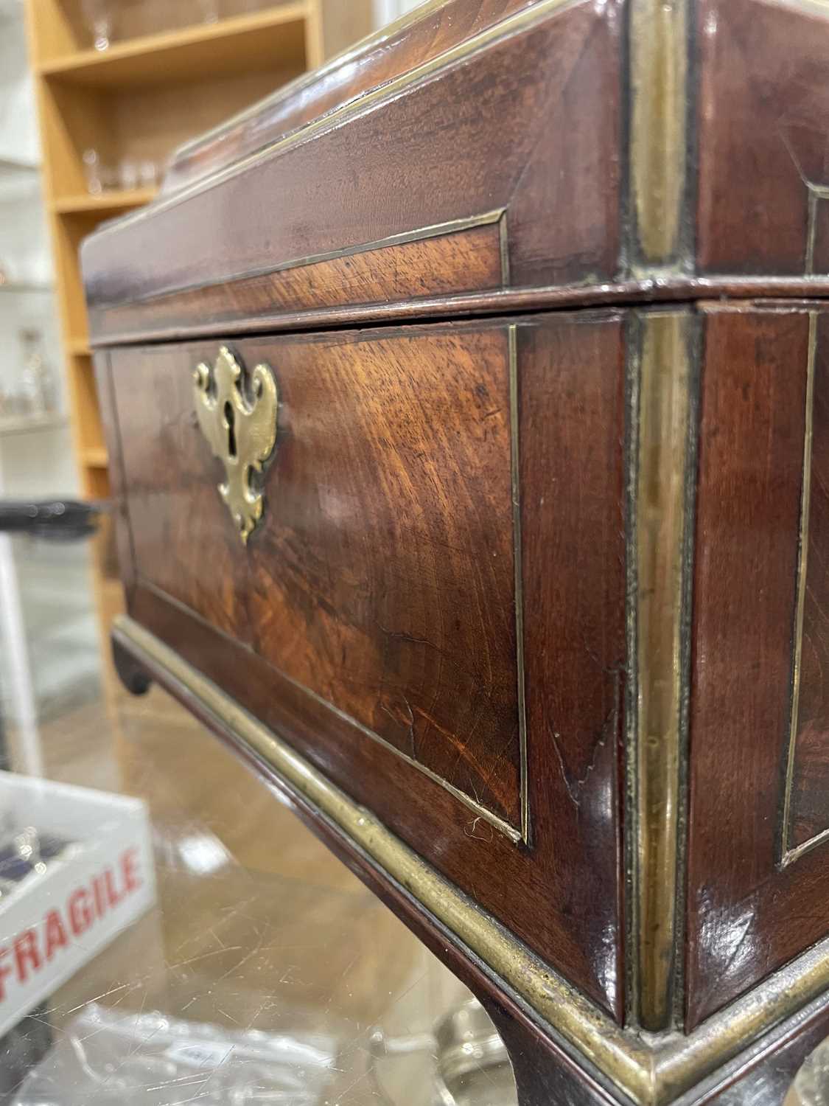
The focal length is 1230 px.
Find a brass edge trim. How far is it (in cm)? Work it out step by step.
Location: (662, 648)
Edge pixels: (651, 1030), (662, 316)
Apparent span = sqrt((662 - 651)^2 + (1030 - 316)^2) = 714 px
Physical span ≈ 8.8 cm
Distance from the camera = focal length * physical span / apparent span = 1230 * 8.8 / 714 = 15.2 cm
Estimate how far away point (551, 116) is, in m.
0.15
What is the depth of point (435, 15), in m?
0.18
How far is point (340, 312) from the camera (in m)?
0.19
